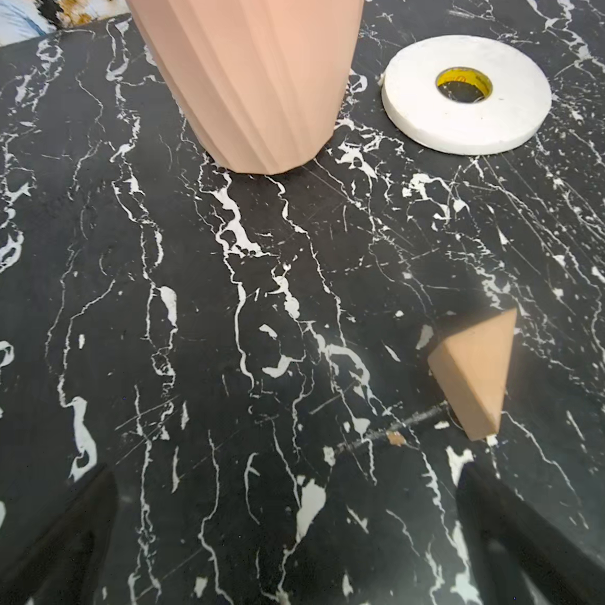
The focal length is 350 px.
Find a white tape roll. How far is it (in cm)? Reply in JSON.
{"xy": [489, 126], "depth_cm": 24.6}
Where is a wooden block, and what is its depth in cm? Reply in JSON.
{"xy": [468, 361], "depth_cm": 15.5}
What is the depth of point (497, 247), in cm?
21.4
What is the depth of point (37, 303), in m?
0.22
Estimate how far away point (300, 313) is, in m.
0.20
